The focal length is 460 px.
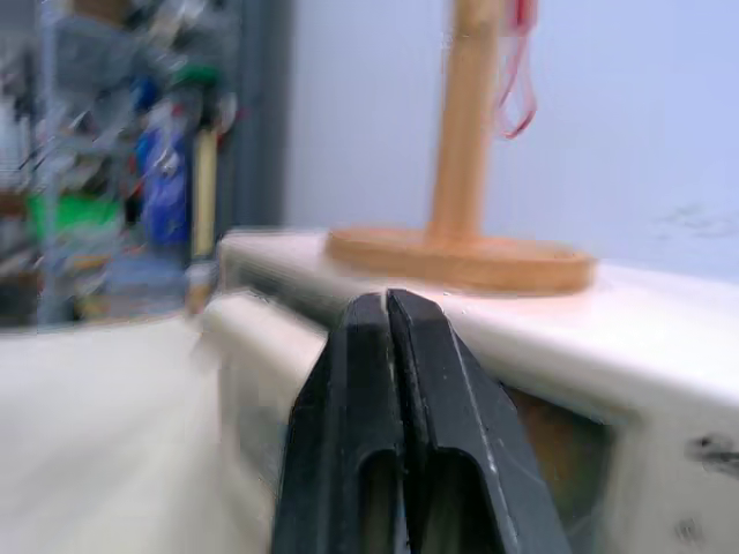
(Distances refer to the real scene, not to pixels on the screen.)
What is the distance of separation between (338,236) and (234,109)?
30.66 inches

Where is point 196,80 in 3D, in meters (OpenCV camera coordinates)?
(-0.351, -0.412, 0.956)

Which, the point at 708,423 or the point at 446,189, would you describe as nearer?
the point at 708,423

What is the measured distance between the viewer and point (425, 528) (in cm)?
6.2

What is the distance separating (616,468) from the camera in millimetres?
124

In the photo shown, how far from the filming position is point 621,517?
0.12 meters

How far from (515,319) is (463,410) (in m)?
0.10

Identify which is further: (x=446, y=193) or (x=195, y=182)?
(x=195, y=182)

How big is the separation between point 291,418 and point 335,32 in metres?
0.90

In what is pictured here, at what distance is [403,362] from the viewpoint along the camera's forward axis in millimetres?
71

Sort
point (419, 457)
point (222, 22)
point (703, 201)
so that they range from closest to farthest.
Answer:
point (419, 457) → point (703, 201) → point (222, 22)

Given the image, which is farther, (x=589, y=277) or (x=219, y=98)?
(x=219, y=98)

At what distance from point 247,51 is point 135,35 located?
1.286 ft

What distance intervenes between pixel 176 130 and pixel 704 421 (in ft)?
3.62

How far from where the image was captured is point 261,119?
0.93m

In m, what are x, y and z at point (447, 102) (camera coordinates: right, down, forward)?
(0.041, -0.085, 0.224)

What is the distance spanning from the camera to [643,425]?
0.12 m

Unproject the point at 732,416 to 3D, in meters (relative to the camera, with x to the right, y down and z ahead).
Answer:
(0.085, 0.033, 0.104)

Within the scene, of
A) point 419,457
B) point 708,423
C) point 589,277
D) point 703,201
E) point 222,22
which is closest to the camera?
point 419,457

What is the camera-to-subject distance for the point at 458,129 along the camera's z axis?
0.722 feet

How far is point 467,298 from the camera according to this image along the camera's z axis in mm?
172

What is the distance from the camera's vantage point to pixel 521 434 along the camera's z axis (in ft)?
0.20
